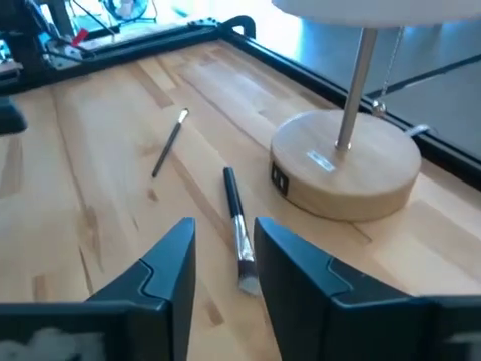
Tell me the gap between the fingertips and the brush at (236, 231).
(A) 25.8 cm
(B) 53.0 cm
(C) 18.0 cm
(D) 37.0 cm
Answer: C
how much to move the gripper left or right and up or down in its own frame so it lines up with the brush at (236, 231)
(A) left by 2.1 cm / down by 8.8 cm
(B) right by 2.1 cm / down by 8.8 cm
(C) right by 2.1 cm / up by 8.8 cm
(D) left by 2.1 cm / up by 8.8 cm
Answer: B
